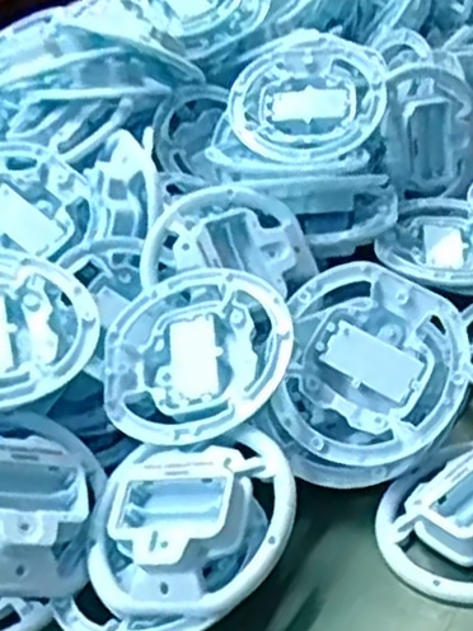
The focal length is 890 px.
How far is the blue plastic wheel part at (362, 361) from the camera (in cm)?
46.6
